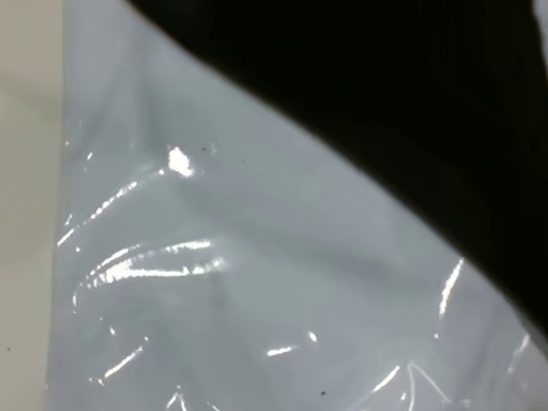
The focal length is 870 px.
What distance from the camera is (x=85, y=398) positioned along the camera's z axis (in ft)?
0.836

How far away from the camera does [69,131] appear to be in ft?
0.906

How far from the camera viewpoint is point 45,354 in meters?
0.273

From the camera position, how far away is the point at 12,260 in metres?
0.287
